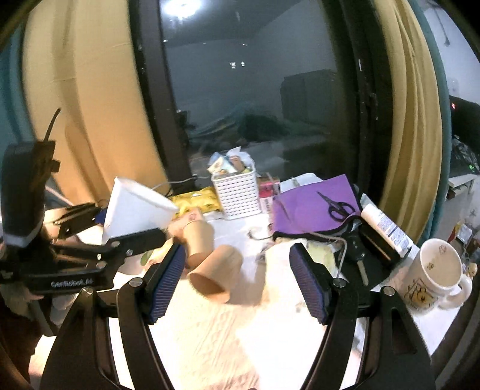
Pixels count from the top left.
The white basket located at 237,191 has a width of ten centimetres.
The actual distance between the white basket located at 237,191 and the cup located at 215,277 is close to twenty-three centimetres.
